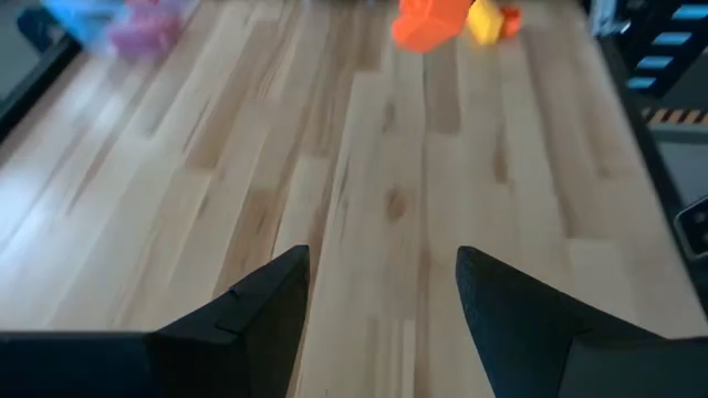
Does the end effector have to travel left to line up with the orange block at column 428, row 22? no
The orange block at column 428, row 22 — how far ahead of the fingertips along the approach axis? approximately 13.1 centimetres
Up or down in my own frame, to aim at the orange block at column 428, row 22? up
